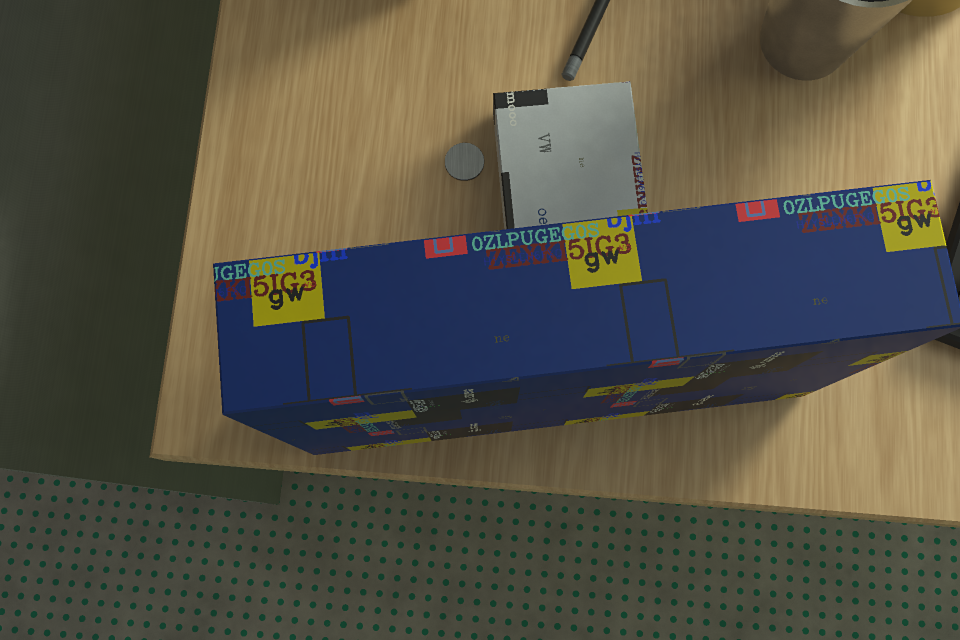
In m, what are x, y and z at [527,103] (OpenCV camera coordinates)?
(0.026, -0.117, 0.523)

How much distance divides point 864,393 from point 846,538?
3.188ft

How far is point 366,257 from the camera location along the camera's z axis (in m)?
0.345

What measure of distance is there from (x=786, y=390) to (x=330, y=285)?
24.6 centimetres

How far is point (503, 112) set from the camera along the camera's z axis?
1.713 feet

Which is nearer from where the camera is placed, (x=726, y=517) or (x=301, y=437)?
(x=301, y=437)

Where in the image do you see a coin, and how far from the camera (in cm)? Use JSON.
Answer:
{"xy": [464, 161], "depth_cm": 54.3}

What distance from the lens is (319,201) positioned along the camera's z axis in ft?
1.773

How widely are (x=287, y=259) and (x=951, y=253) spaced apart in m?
0.364

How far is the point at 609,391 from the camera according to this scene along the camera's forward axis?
398 millimetres

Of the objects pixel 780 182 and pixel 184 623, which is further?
pixel 184 623

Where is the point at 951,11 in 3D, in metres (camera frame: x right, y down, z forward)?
(0.273, -0.178, 0.561)

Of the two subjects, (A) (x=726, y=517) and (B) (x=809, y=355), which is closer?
(B) (x=809, y=355)

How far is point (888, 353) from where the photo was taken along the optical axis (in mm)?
385

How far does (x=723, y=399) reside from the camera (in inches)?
18.93

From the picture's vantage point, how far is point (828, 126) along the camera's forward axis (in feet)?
1.795

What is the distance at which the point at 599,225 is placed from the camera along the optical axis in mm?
347

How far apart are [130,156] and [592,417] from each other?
0.470m
